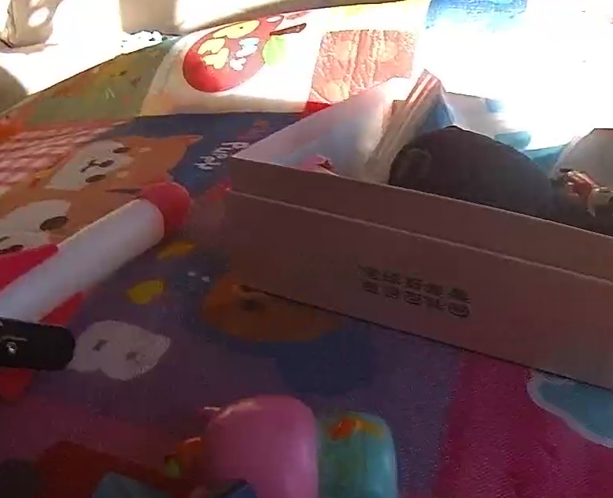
Prompt: Which one is closer to the lens, the surface at (544, 319) or the surface at (13, 51), in this image?
Response: The surface at (544, 319).

Prompt: What's the depth to the surface at (141, 148), in centimetres?
Response: 51.5 cm.

Prompt: I'm checking: the surface at (409, 401) further than 10 cm from the camera?
Response: Yes.

Prompt: How far is the surface at (264, 229) from the surface at (544, 319), in centimetres?
Response: 13.0 cm.

